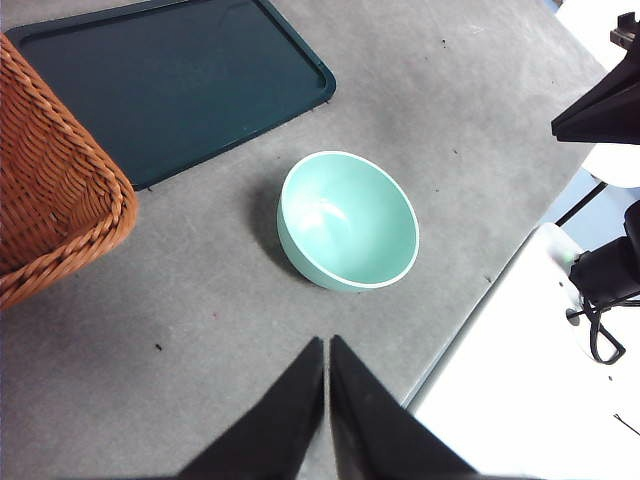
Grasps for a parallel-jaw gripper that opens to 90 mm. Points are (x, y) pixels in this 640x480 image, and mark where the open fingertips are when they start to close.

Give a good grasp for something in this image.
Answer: [[297, 150], [330, 207]]

